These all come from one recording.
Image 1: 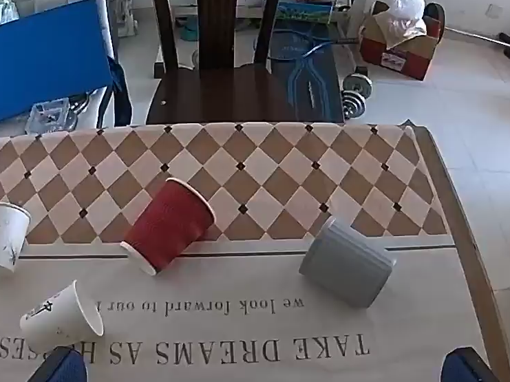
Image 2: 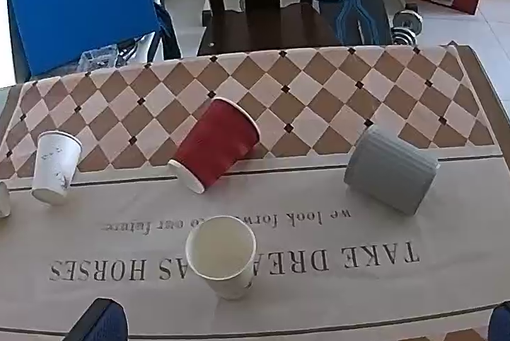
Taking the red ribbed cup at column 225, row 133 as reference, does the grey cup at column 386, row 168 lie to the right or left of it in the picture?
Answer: right
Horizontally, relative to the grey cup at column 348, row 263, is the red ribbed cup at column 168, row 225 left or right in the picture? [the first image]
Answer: left
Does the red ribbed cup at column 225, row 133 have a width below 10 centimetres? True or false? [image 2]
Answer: true
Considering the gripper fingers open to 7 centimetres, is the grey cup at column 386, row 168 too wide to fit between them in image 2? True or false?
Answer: true
